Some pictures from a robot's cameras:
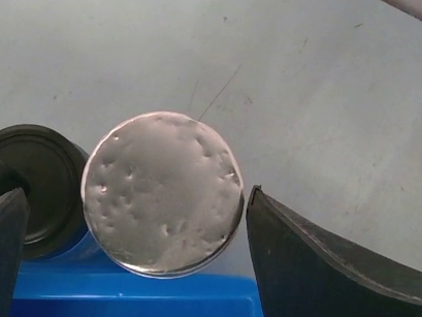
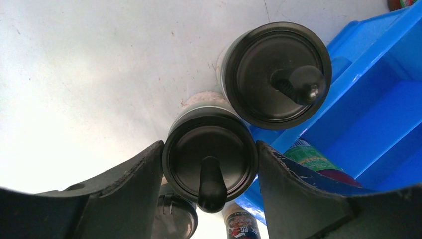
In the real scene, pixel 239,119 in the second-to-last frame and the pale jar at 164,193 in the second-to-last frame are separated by 17.0 centimetres, point to point.
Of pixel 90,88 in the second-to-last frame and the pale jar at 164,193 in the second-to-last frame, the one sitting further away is pixel 90,88 in the second-to-last frame.
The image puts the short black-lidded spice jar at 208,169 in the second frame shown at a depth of 11.7 centimetres.
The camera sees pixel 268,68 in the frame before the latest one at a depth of 32.3 centimetres.
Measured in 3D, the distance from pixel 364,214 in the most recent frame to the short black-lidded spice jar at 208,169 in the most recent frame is 7.9 centimetres.
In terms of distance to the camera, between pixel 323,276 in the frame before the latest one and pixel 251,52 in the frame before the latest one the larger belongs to pixel 251,52 in the frame before the latest one.
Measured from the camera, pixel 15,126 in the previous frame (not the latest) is 19.6 centimetres away.
